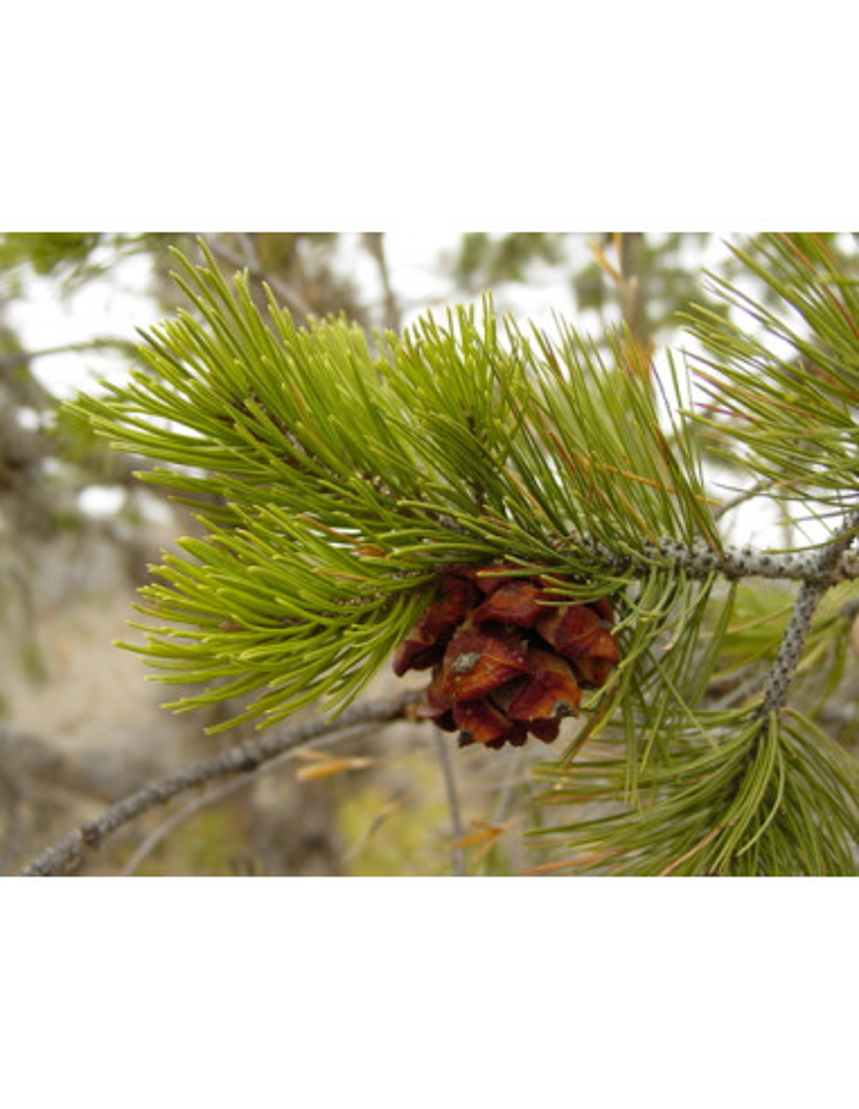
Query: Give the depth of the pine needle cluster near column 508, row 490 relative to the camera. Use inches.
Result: 11.6 in.
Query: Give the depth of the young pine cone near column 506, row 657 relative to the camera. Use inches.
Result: 11.1 in.
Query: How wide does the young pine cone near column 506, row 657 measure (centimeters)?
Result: 4.3 cm.
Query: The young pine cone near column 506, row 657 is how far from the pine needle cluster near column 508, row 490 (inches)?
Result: 1.3 in.
